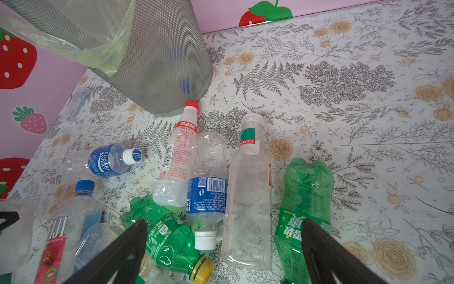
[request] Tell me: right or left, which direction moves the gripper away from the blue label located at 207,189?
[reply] right
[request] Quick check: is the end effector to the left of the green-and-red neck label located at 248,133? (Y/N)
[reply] Y
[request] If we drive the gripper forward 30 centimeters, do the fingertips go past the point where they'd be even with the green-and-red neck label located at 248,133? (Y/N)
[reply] Y
